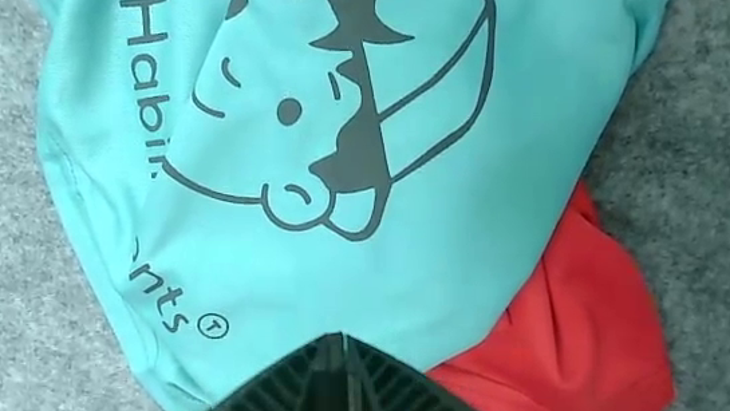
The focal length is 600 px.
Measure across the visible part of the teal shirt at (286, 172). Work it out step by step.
Real size ≈ 21.1 cm
Opposite edges: (46, 172), (580, 172)
Apparent size = 580 - 46 = 534 px
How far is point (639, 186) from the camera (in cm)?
24.2
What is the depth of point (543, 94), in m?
0.204
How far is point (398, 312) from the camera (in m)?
0.210
